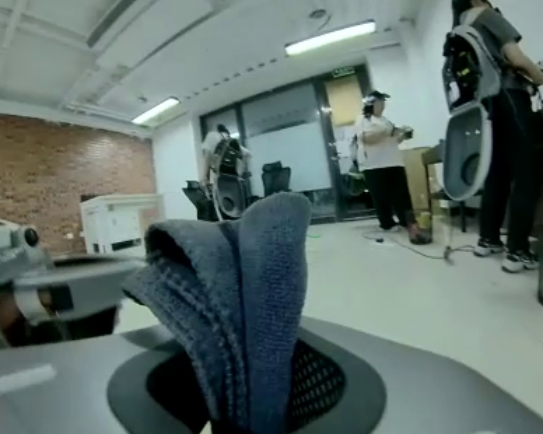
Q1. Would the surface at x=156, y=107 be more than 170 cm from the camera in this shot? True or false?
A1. True.

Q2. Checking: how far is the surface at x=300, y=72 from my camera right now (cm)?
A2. 332 cm.

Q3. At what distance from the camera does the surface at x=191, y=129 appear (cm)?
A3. 409 cm.

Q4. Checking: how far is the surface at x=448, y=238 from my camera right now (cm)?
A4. 149 cm.

